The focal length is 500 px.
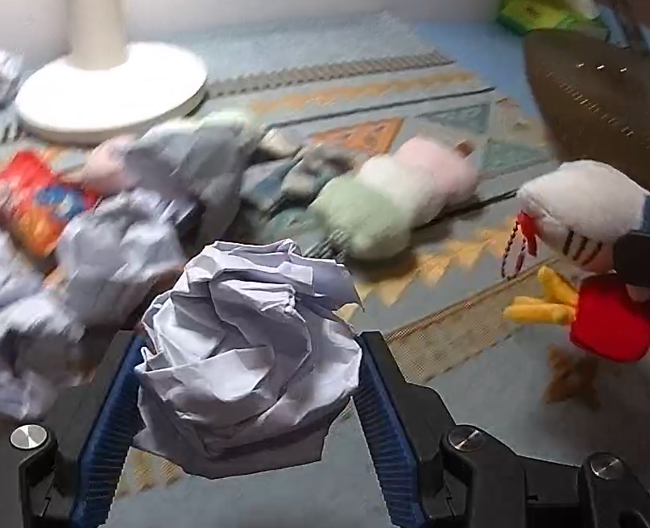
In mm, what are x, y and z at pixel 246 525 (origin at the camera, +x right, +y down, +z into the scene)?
(-24, 93, 157)

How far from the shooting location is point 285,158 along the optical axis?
11.62 inches

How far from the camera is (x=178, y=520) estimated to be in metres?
0.153

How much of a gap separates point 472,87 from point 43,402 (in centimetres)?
42.0

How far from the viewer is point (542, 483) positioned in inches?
2.96

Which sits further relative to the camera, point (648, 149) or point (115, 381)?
point (648, 149)

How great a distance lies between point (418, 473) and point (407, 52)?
463mm

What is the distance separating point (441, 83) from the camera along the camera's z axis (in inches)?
16.62

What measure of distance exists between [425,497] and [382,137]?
0.980ft

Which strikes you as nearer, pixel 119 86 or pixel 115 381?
pixel 115 381

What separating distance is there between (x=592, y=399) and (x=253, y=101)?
1.001 feet

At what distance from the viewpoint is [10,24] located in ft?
1.102

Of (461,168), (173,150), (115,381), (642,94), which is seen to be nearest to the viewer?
(115,381)

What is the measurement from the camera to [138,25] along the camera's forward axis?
0.399 metres

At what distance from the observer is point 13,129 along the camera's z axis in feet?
1.000

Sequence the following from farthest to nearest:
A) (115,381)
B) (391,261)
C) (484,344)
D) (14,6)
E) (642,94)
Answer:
(642,94), (14,6), (391,261), (484,344), (115,381)

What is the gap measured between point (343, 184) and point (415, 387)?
0.549 ft

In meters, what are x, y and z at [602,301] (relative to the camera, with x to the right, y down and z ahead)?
(0.104, 0.016, 0.164)

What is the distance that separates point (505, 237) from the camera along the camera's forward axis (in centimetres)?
28.1

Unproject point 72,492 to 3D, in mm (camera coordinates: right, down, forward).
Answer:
(-38, 37, 64)

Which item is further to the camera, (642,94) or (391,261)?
(642,94)

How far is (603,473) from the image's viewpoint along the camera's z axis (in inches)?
2.77

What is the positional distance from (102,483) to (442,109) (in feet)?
1.237
